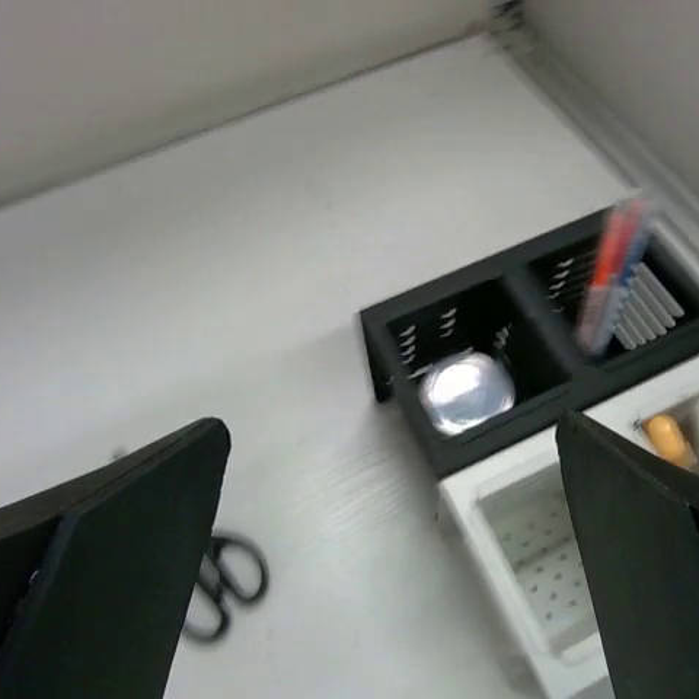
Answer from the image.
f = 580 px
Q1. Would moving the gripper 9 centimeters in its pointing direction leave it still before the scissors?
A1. no

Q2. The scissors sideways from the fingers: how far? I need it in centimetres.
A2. left by 12.5

